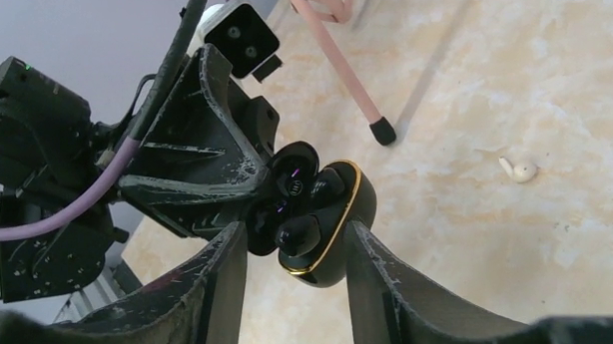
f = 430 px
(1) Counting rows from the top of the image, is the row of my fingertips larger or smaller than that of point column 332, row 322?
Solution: smaller
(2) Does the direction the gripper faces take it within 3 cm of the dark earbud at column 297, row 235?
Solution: yes
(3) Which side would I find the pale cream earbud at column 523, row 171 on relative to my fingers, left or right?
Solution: right
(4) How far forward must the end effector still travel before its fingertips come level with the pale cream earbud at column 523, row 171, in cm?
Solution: 13 cm
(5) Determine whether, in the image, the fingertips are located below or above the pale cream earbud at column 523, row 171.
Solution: below
